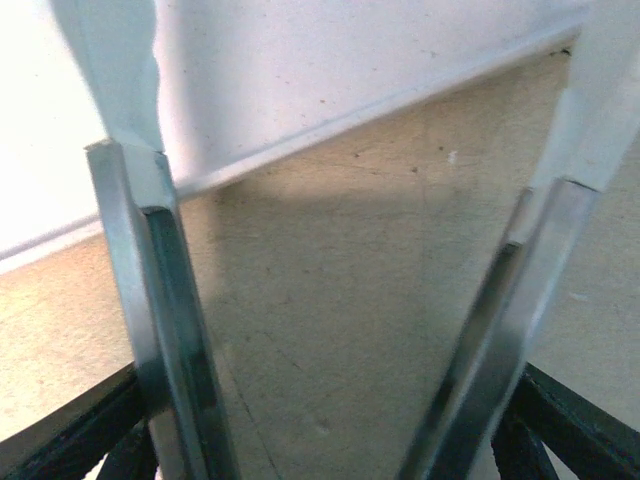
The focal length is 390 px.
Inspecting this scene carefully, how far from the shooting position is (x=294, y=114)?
0.100 metres

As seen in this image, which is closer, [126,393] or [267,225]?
[126,393]

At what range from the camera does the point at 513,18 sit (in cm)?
10.0

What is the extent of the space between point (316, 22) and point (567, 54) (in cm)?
6.6

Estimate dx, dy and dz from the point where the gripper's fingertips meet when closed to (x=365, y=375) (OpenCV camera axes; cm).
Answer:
(1.0, 0.1, 0.1)

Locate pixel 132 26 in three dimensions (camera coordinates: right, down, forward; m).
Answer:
(-0.047, -0.053, 0.098)

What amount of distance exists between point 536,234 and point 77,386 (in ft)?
0.365

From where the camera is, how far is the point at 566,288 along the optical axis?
9.7 cm

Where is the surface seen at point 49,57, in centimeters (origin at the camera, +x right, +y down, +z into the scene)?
(-7.2, -4.8, 10.3)

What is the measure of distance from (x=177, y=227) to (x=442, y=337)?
68 millimetres

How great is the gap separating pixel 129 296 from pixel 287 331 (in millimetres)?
40

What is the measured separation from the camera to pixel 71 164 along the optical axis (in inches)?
3.96

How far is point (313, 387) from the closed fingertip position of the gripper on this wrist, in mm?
6

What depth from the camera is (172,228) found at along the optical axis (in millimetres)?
82

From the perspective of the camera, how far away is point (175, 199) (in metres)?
0.087

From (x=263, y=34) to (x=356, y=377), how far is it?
9.1cm

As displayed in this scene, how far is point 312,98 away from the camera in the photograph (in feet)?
0.328

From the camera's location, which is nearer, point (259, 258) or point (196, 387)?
point (196, 387)

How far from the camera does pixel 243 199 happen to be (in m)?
0.101

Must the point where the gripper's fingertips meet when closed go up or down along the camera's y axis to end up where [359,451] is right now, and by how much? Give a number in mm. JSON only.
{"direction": "down", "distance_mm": 20}

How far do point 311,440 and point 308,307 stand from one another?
33mm

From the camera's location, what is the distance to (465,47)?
0.100 meters

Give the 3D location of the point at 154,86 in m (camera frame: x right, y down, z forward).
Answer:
(-0.042, -0.038, 0.098)

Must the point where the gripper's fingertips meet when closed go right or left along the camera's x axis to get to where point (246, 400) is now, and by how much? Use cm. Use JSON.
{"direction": "left", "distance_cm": 2.0}
